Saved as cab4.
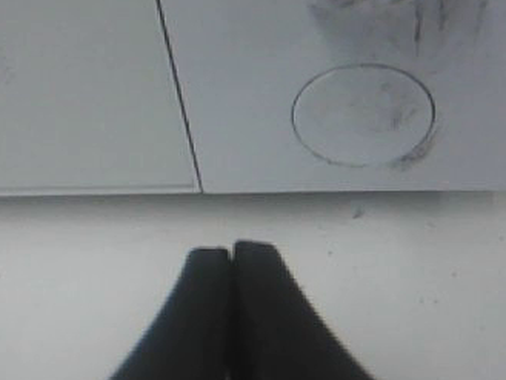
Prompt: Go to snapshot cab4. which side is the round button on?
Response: right

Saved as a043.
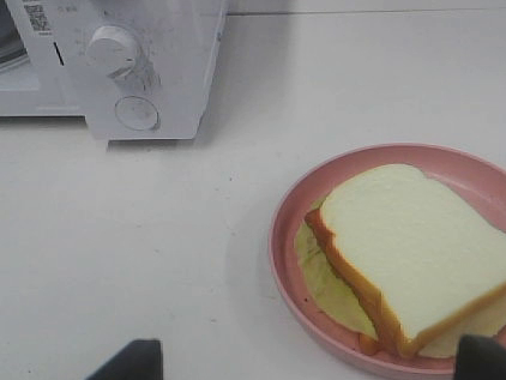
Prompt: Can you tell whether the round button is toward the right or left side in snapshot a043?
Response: left

